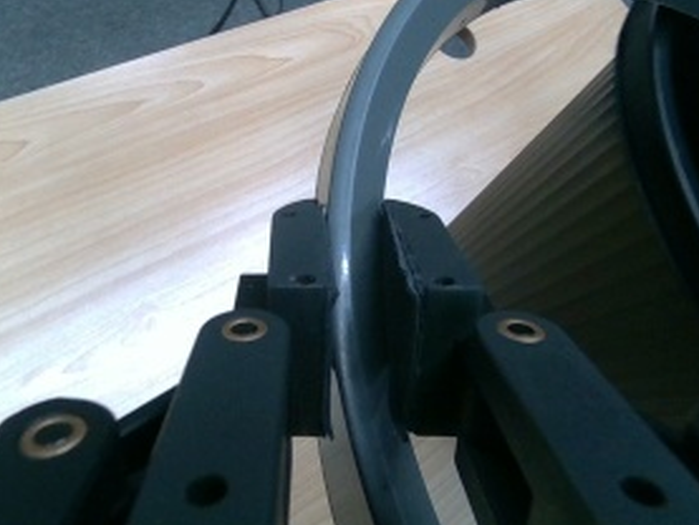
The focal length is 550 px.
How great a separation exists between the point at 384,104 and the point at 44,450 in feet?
0.29

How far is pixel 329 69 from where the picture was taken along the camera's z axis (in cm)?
49.2

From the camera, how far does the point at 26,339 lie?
0.34 m

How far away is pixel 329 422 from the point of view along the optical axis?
8.9 cm

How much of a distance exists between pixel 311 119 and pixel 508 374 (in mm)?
425

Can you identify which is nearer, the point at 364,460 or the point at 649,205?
the point at 364,460

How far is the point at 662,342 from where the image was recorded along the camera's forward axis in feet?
0.64

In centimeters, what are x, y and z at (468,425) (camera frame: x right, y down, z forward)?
(1.7, 2.4, 8.2)

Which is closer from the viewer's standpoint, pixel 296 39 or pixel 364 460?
pixel 364 460

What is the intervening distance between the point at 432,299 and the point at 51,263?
35.5 cm

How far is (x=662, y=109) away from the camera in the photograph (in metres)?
0.18

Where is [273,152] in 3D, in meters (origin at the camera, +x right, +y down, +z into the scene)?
(-0.063, -0.090, 0.444)

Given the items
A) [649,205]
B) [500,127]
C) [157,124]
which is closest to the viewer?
[649,205]

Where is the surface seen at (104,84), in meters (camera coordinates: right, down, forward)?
(-0.194, -0.141, 0.418)

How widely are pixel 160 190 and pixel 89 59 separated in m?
0.90

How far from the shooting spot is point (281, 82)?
47.1 cm

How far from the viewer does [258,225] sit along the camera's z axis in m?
0.42

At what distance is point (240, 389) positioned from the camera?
0.06m

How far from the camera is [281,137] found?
0.45 metres

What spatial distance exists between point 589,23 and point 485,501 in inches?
26.40

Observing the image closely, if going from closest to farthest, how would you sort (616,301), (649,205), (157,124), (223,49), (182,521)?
(182,521) < (649,205) < (616,301) < (157,124) < (223,49)

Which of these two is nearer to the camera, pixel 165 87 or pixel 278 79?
pixel 165 87

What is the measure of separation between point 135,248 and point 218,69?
0.575 ft
